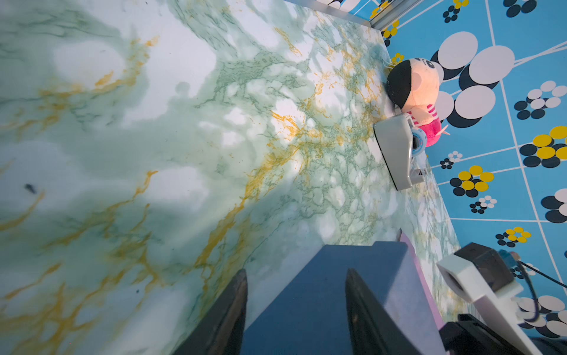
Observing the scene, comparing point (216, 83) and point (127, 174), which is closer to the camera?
point (127, 174)

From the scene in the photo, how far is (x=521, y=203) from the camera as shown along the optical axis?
0.522m

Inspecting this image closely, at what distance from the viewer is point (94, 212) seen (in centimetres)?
9.2

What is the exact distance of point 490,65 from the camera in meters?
0.468

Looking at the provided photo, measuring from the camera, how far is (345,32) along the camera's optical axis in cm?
35.3

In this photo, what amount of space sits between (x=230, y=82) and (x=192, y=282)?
134 mm

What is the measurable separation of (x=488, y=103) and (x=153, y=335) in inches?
27.93

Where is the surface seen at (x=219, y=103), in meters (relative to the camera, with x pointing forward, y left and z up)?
(0.149, 0.057, 0.043)

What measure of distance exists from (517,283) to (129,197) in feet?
1.012

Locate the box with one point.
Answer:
(306, 307)

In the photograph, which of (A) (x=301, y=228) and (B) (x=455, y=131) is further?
(B) (x=455, y=131)

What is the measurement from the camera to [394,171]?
34.0 cm

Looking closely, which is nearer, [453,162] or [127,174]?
[127,174]

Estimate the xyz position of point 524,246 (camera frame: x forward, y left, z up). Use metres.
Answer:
(0.548, -0.630, -0.214)

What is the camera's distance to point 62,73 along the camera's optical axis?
0.310 feet

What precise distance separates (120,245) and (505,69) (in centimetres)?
71.5

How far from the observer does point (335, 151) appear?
0.243m

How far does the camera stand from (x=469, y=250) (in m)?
0.199
